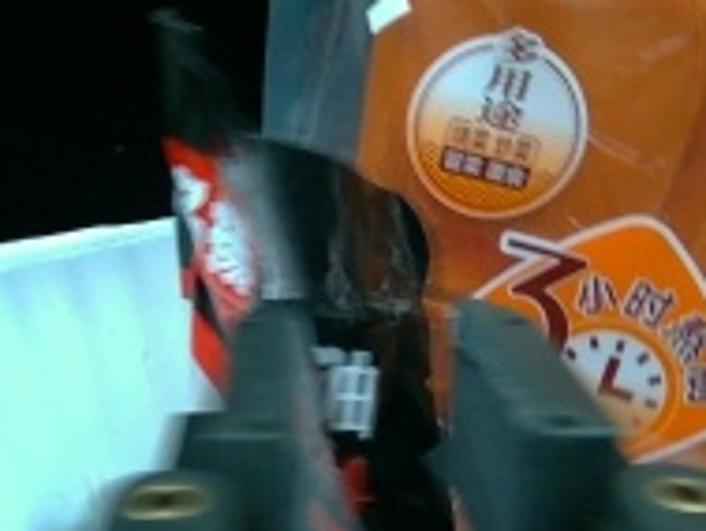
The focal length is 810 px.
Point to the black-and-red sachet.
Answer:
[334, 405]

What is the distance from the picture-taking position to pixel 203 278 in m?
0.170

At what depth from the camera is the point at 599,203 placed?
16.3cm

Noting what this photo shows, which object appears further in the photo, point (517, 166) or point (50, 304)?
point (50, 304)

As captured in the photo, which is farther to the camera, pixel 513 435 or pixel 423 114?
pixel 423 114

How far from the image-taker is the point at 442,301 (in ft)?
0.579

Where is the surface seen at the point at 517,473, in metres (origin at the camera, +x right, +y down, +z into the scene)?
(0.017, 0.021, 0.083)

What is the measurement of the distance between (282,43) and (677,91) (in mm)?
85

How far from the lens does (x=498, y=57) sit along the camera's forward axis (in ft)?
0.532

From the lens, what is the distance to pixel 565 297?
0.559 ft

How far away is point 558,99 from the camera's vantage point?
0.528 ft

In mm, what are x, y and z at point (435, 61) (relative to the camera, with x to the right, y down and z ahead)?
(16, -40, 166)

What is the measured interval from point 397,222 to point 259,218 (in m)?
0.025

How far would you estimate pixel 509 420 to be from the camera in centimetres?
8.5

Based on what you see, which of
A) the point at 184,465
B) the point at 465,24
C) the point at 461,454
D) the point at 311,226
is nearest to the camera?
the point at 184,465

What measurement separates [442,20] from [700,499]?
4.47 inches

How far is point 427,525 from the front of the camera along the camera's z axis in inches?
4.93

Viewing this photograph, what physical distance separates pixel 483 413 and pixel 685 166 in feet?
0.283
